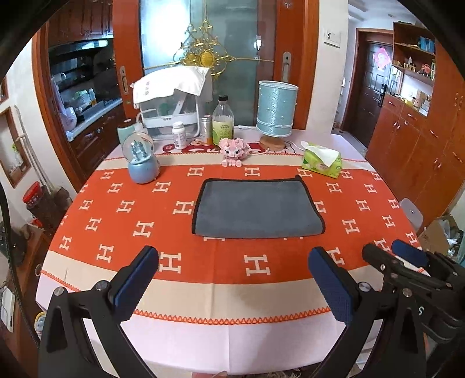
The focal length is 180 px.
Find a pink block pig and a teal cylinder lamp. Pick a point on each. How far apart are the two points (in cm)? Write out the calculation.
Pink block pig: pixel (234, 150), depth ~ 53.0 cm
Teal cylinder lamp: pixel (276, 96), depth ~ 49.3 cm
Offset across the image ~ 22.4 cm
Depth offset = 53.0 - 49.3 = 3.7 cm
Distance = sqrt(offset across the image**2 + depth offset**2) = sqrt(22.4**2 + 3.7**2) = 22.7 cm
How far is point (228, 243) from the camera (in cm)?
36.8
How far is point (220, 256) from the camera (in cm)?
34.7
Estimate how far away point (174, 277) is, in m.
0.309
